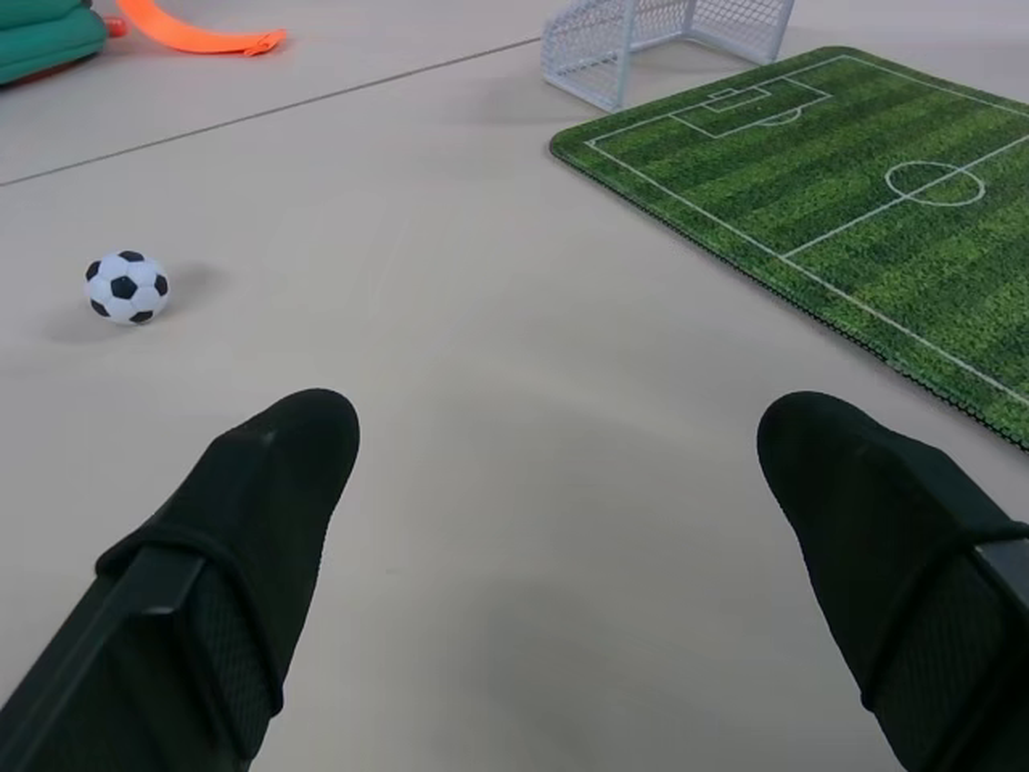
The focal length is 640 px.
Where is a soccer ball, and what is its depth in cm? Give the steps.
Location: (126, 285)
Edges: (127, 251), (127, 324)
Apparent size = 324 - 251 = 73 px
Actual size: about 2.2 cm
Depth = focal length * actual size / apparent size = 640 * 2.2 / 73 = 19.3 cm
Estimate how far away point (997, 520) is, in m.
0.064
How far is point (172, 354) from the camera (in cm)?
18.4
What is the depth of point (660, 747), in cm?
10.3
